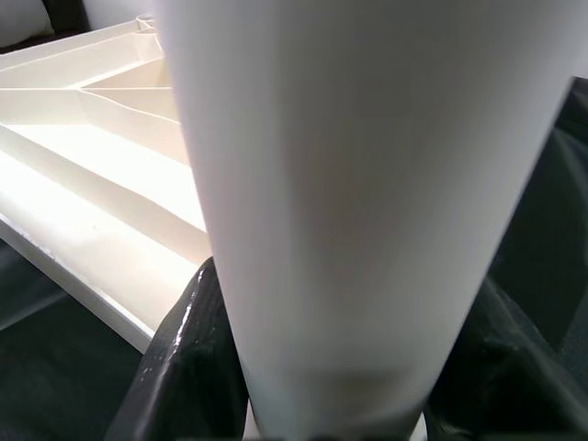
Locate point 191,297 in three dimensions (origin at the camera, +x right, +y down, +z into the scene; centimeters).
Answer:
(-1.8, 1.4, 6.4)

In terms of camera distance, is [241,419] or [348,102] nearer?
[348,102]

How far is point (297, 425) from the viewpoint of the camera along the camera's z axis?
62mm

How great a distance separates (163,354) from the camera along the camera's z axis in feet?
0.187

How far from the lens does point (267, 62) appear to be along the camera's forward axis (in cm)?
4.4

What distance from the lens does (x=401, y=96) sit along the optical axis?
0.145ft

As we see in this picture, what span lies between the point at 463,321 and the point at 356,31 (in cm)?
4.5

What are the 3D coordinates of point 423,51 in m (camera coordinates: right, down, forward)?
(0.014, -0.018, 0.041)

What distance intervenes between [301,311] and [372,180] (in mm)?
21

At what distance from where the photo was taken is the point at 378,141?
4.7 centimetres

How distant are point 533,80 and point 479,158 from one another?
11 mm

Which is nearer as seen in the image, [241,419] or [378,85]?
[378,85]

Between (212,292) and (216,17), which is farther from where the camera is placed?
(212,292)

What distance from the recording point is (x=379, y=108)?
1.76 inches

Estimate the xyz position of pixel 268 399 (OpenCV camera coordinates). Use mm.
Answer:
(-4, 31, 62)

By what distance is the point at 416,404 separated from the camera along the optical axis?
0.202 ft

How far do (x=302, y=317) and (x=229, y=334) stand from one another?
0.016 metres

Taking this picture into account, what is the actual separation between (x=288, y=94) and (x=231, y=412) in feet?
0.170

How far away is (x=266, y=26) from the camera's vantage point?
0.136ft

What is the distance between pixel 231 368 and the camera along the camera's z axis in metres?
0.061

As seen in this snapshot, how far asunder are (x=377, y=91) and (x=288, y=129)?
1.2 cm
